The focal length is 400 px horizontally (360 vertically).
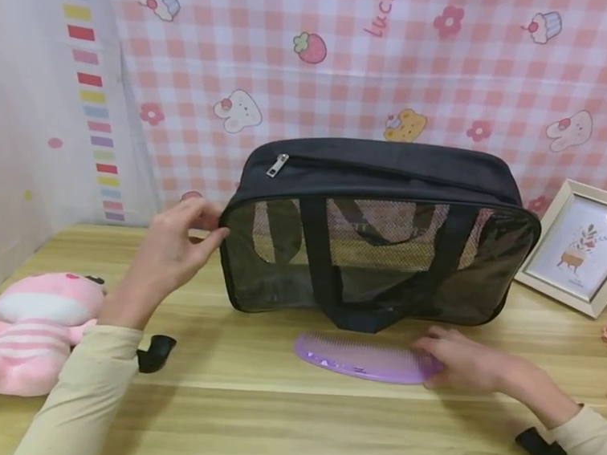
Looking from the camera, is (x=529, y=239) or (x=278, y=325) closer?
(x=529, y=239)

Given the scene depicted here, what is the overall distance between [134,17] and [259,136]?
0.760 ft

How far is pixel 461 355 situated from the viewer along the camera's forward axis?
420mm

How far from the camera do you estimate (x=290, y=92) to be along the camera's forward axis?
60.9 cm

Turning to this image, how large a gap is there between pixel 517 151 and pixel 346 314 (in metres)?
0.398

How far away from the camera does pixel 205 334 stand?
0.550 m

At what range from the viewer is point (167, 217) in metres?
0.401

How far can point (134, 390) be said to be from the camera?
475 mm

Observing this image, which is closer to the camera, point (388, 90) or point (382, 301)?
point (382, 301)

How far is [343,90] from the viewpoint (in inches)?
23.47

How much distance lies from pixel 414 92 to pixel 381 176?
0.761 ft

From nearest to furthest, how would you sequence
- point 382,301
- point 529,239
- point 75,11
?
point 529,239
point 382,301
point 75,11

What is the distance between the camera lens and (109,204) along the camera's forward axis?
2.525ft

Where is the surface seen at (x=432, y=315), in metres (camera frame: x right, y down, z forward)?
(0.190, 0.144, 0.573)

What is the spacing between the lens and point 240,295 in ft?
1.796

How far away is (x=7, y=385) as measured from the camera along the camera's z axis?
442 millimetres

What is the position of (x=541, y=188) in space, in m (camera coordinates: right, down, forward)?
(0.398, -0.073, 0.648)

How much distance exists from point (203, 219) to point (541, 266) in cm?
53.0

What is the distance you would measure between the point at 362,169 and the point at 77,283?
401mm

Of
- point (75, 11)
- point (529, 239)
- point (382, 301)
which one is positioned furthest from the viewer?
point (75, 11)

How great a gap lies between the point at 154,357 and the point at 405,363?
29.6 centimetres

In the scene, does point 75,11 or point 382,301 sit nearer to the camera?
point 382,301

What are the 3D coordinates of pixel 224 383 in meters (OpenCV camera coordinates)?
(-0.095, 0.208, 0.477)
